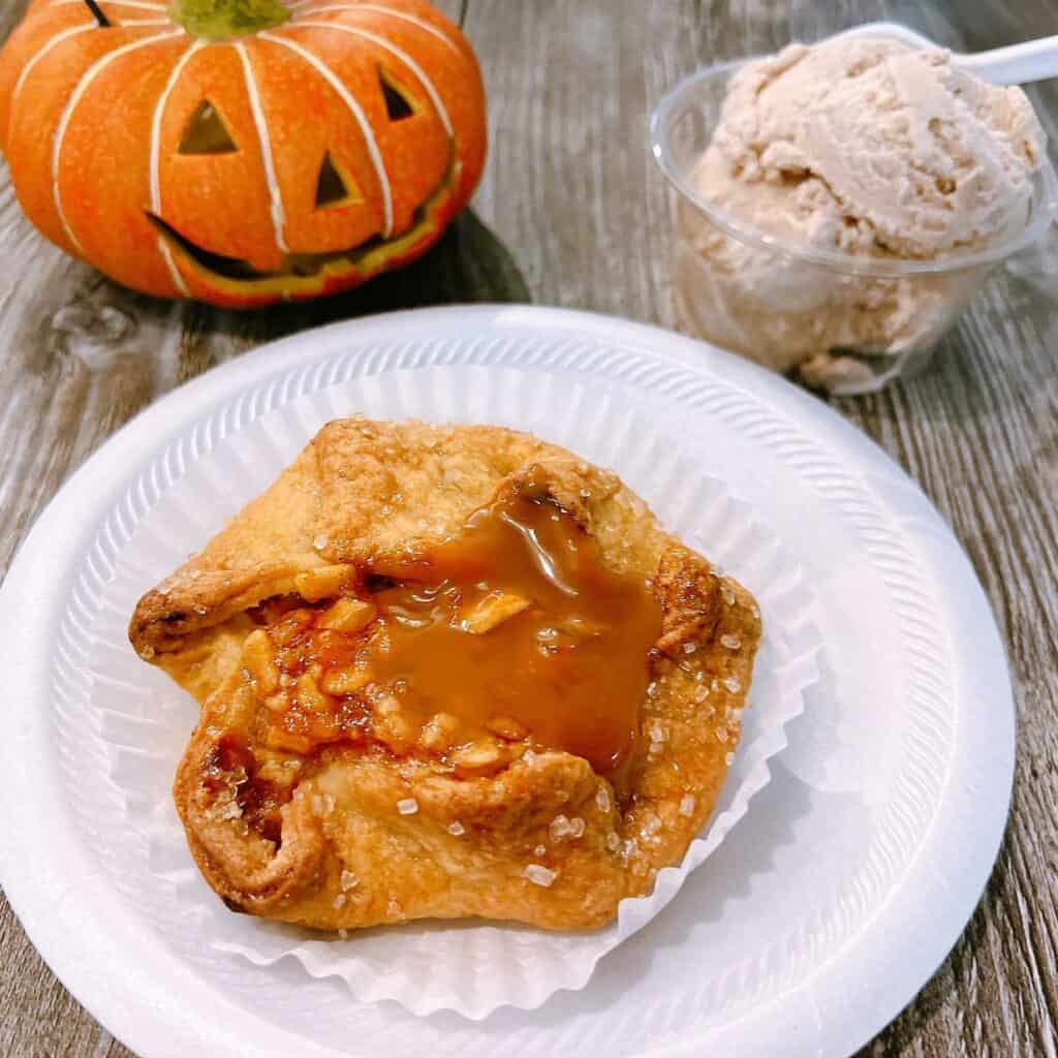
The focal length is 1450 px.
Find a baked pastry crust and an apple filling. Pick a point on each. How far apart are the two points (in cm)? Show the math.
Baked pastry crust: at (408, 795), depth ~ 24.3 cm
Apple filling: at (463, 649), depth ~ 25.1 cm
Offset across the image ~ 2.6 cm
Depth offset = 25.1 - 24.3 = 0.8 cm
Straight-line distance = sqrt(offset across the image**2 + depth offset**2) = sqrt(2.6**2 + 0.8**2) = 2.7 cm
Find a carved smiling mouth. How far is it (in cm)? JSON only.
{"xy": [307, 260], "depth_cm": 34.7}
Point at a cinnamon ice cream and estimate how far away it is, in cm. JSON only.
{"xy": [854, 203], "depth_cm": 31.3}
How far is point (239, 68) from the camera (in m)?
0.320
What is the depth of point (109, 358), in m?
0.356
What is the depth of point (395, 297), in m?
0.372
